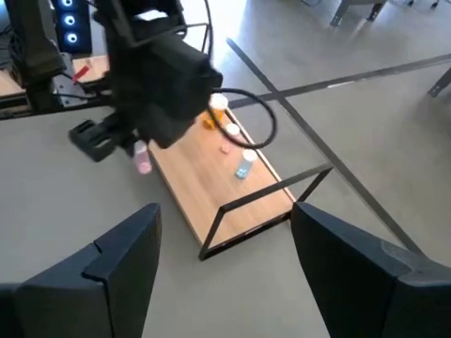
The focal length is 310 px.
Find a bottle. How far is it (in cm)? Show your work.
Position in the image: (249, 154)
Edge pixels: (241, 179), (251, 150)
Apparent span = √((251 − 241)² + (179 − 150)²) = 31 px
Actual span ≈ 6.0 cm
Depth = focal length × actual span ÷ apparent span = 310 × 6.0 ÷ 31 = 60.0 cm
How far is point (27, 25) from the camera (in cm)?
49.5
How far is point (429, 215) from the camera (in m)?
1.794
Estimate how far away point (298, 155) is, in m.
1.918
